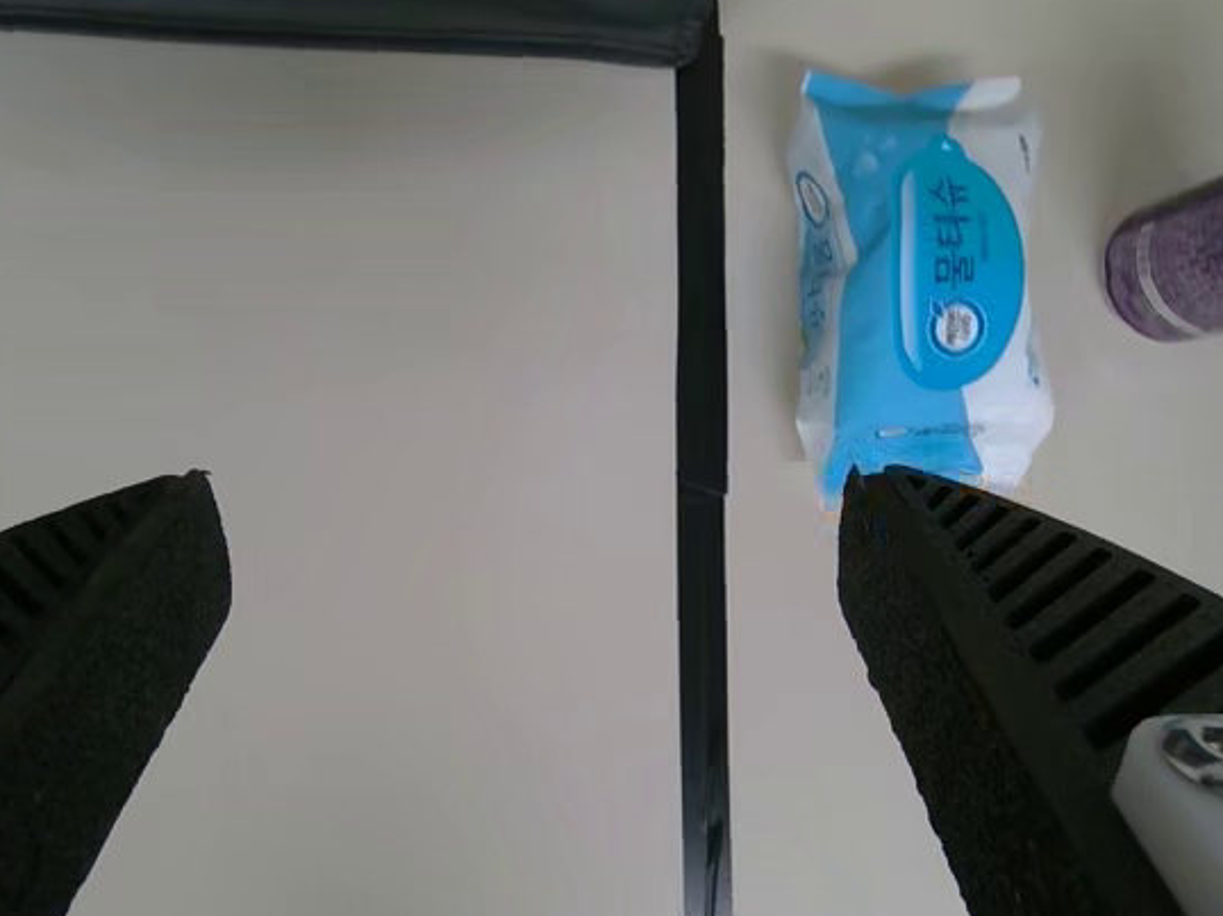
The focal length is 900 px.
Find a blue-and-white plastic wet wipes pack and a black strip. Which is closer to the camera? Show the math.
Blue-and-white plastic wet wipes pack: at (910, 187), depth ≈ 29.4 cm
Black strip: at (699, 80), depth ≈ 34.7 cm
Comparison: 29.4 < 34.7
Answer: blue-and-white plastic wet wipes pack
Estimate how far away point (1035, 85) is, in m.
0.37
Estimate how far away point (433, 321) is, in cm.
32.8
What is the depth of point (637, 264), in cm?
33.9
